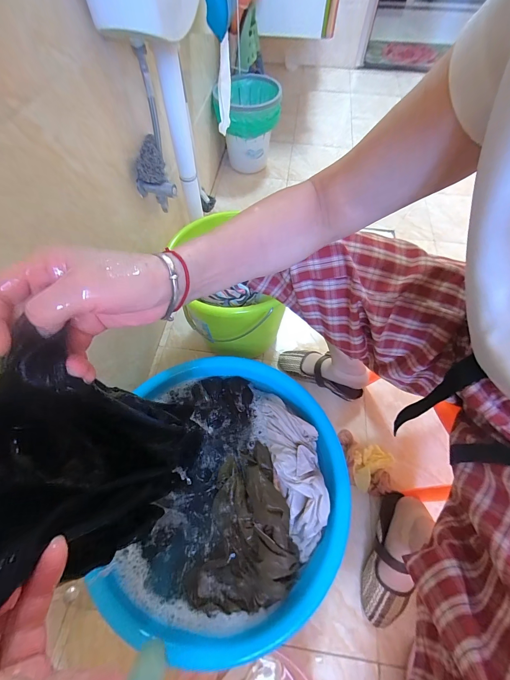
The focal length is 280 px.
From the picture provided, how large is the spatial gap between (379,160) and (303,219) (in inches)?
3.27

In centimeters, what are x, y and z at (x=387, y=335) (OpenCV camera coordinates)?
(22.2, -0.8, 46.6)

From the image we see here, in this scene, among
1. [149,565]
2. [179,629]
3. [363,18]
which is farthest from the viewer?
[363,18]

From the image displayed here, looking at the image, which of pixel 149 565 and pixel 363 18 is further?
pixel 363 18

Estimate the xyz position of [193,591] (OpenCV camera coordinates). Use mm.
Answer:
(-105, 428, 475)

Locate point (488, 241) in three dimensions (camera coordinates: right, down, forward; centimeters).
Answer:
(16.6, -7.0, 19.8)

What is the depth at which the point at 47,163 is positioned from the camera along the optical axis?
39.4 cm

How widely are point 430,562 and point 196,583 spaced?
0.376 metres

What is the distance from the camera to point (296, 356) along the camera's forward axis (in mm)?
798

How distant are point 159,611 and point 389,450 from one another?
0.576 metres

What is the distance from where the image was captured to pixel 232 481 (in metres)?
0.530

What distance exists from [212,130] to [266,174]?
300 millimetres

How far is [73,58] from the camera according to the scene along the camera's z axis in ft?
1.371

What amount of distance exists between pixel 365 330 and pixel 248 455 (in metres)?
0.338

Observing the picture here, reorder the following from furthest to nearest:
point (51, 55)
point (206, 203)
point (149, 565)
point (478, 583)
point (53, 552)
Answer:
point (206, 203), point (149, 565), point (51, 55), point (478, 583), point (53, 552)

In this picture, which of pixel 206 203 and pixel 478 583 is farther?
pixel 206 203

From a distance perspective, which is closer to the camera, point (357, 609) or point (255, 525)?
point (255, 525)

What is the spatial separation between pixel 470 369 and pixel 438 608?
28.3cm

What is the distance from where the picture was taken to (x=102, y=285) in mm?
184

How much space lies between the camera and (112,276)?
0.188 m

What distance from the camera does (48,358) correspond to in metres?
0.189

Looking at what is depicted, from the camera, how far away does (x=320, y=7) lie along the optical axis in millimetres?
1282

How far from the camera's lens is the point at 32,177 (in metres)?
0.373
